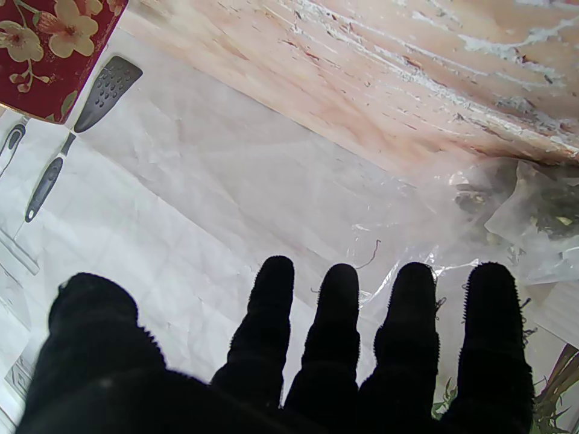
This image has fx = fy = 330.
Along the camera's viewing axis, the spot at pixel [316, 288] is 51.3 cm out.
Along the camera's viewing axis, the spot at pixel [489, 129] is 19.8 cm out.
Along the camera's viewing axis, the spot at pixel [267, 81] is 42.9 cm out.
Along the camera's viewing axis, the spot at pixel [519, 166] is 19.8 cm out.
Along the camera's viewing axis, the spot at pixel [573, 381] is 41.3 cm out.
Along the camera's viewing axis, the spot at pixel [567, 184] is 16.8 cm out.
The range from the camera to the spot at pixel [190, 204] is 58.9 cm.
